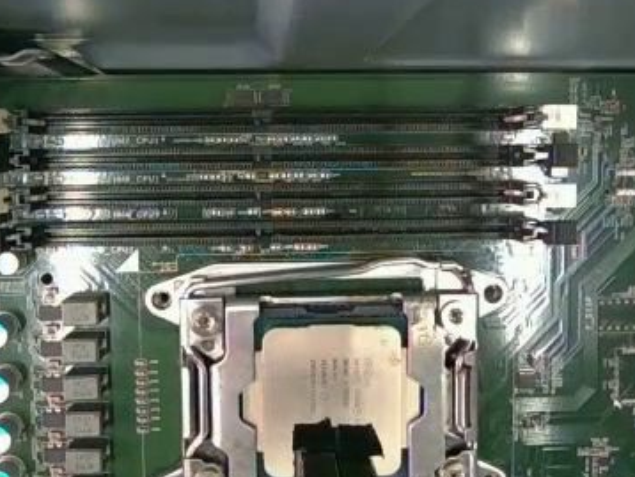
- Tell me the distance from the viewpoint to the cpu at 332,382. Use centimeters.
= 20.0
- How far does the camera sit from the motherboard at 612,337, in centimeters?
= 21.4
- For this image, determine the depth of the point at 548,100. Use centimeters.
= 20.2
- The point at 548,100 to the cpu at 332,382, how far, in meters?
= 0.102
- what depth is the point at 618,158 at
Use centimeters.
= 20.7
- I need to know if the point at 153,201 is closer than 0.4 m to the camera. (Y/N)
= Y
